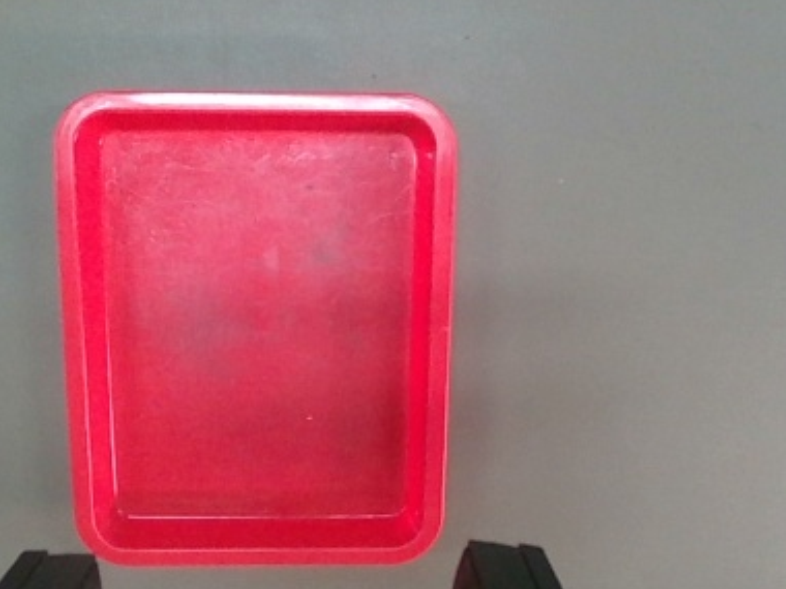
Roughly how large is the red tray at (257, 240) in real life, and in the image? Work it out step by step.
True size ≈ 32.9 cm
Edge pixels: (254, 96), (254, 563)
Apparent size = 563 - 96 = 467 px
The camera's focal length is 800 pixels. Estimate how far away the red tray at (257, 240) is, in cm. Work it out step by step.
Distance = focal length × true size / apparent size = 800 × 32.9 / 467 = 56.4 cm
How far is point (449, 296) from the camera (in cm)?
54.8
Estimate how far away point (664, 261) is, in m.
0.574
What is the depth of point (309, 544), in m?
0.585
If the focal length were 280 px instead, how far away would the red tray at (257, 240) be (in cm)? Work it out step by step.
Distance = focal length × true size / apparent size = 280 × 32.9 / 467 = 19.7 cm
